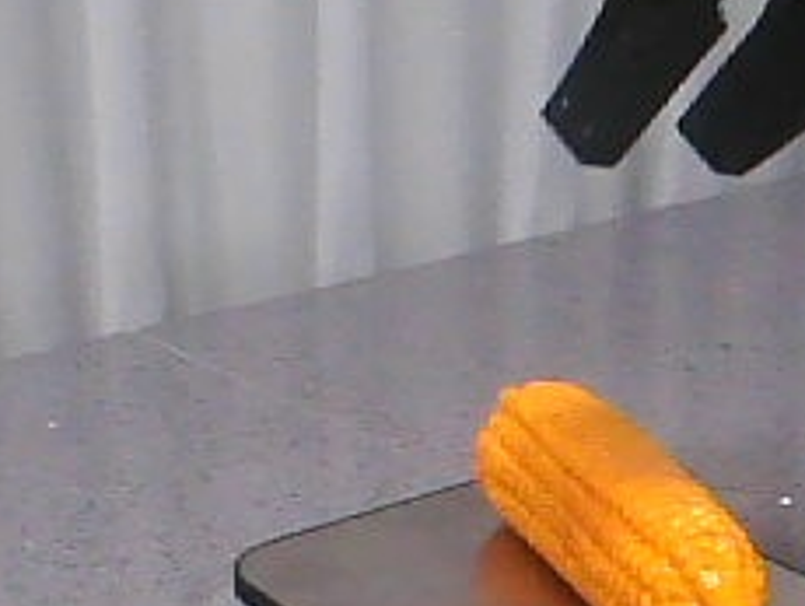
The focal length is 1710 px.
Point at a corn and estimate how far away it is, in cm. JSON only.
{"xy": [638, 537], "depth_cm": 46.4}
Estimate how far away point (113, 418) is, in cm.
75.0
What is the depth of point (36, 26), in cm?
79.5
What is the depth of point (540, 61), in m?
0.970
